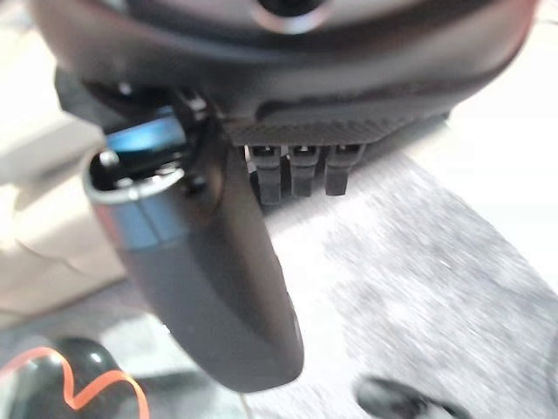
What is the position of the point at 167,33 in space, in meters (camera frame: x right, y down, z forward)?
(-0.018, -0.031, 0.044)

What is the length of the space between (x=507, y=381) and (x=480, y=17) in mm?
591

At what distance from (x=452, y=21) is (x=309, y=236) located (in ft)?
2.14

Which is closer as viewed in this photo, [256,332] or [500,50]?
[500,50]

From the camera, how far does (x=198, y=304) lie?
69mm

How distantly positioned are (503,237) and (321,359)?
1.454 feet

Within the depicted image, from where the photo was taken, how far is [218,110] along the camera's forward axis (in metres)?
0.06

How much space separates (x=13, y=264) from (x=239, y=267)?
73.3 centimetres

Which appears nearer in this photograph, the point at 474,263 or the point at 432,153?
the point at 474,263

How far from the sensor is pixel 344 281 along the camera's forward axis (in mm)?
596

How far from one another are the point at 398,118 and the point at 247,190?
0.139ft

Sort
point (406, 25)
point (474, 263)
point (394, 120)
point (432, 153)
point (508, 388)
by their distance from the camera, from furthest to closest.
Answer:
point (432, 153)
point (474, 263)
point (508, 388)
point (394, 120)
point (406, 25)

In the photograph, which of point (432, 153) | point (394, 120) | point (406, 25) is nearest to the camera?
point (406, 25)

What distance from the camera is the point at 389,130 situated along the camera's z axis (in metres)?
0.07

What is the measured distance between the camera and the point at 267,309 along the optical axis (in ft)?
0.27

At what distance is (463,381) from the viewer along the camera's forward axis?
1.451ft

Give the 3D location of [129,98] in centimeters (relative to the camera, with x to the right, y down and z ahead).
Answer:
(-3.1, -2.5, 5.5)

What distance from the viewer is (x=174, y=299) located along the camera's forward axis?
68 mm

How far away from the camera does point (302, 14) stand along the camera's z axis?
43 millimetres

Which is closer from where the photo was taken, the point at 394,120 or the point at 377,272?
the point at 394,120

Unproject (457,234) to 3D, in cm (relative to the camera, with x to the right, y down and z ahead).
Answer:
(38.4, 3.7, 56.3)

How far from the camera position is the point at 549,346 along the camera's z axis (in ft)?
1.39

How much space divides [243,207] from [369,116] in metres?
0.04
